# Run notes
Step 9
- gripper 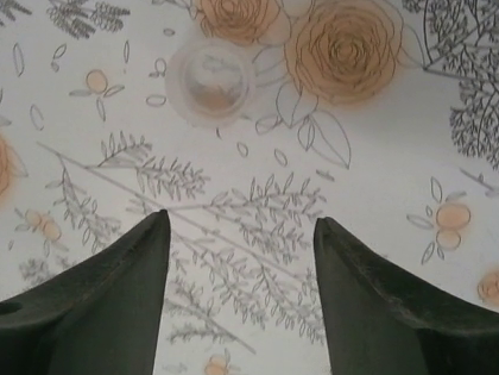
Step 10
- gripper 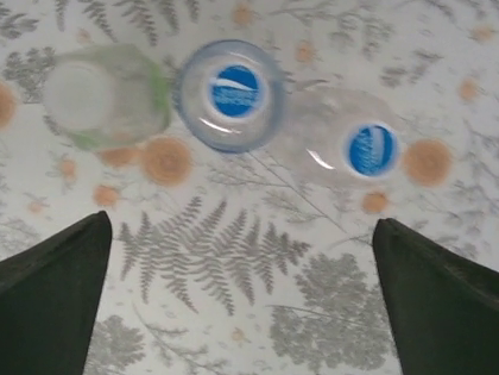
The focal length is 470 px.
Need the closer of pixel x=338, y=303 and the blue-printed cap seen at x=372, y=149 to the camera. the blue-printed cap seen at x=372, y=149
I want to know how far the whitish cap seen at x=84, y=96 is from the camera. 21.4 centimeters
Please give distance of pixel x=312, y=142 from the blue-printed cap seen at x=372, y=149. 16.1 centimeters
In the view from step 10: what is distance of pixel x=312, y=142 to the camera 38.1 centimeters
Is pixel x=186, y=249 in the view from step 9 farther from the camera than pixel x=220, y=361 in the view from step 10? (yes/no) no
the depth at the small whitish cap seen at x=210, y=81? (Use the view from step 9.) 17.9 centimeters
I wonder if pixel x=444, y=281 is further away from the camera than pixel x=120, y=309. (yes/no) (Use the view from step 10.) no
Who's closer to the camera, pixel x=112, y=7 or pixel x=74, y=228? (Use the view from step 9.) pixel x=112, y=7
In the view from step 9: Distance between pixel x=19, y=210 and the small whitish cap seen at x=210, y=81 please 11.3 centimeters
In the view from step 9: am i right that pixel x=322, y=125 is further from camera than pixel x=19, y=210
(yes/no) no
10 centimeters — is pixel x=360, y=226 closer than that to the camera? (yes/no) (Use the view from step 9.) no
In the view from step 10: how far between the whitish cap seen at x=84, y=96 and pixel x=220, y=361 27.7 centimeters
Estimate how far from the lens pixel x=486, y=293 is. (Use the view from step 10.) 8.6 centimeters
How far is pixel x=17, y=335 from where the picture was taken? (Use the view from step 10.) 9.0 centimeters
